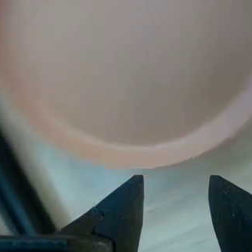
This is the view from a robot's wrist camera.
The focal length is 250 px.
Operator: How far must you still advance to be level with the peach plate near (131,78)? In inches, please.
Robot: Still 2.7 in.
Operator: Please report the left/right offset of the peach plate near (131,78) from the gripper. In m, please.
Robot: I'd say 0.026 m left.
